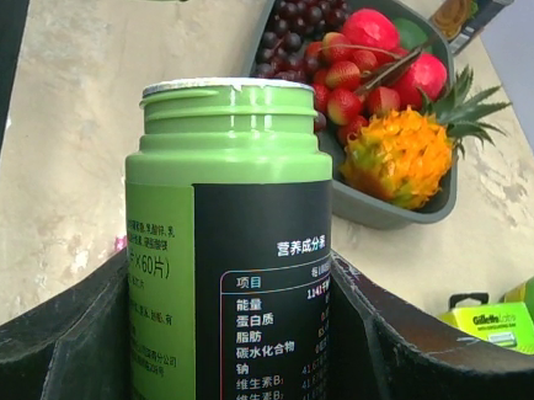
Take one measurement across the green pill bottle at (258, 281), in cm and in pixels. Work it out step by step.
True size ≈ 4.4 cm
Edge pixels: (129, 281), (329, 281)
Apparent size = 329 − 129 = 200 px
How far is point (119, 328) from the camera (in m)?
0.108
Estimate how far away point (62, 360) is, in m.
0.072
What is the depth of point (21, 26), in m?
0.484
